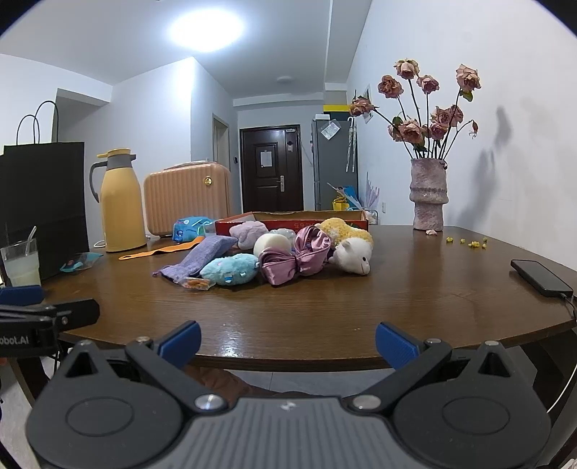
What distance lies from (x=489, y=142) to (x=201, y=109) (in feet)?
11.091

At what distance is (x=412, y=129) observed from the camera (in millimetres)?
612

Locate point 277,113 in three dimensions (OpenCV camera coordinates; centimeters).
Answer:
(-23.6, -280.4, 456.8)

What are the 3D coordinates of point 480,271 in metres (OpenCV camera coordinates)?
(0.339, 0.018, 0.390)

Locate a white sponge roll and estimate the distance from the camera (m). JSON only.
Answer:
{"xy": [269, 245], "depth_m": 0.431}

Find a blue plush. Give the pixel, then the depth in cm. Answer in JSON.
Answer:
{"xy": [231, 268], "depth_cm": 36.7}

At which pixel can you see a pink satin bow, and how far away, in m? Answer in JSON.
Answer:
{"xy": [299, 258], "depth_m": 0.403}

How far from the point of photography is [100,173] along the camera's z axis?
2.880 meters

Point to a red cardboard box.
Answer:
[230,222]

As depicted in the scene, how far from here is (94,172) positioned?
2.883 meters

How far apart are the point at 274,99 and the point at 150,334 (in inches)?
198.41

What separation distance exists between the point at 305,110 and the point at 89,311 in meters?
5.166

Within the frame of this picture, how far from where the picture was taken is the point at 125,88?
2.598 metres

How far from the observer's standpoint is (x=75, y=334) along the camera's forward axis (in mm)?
231

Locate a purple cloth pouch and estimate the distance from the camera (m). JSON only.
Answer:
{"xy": [197, 259], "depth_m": 0.433}

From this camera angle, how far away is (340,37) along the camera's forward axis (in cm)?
207.5

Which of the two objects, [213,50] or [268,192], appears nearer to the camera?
[213,50]

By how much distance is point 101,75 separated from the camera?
2254mm

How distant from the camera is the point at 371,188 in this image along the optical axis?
252.9cm

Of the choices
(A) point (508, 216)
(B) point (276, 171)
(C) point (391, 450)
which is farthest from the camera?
(B) point (276, 171)

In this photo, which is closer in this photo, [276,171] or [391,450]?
[391,450]

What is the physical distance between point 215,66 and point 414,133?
11.670 feet
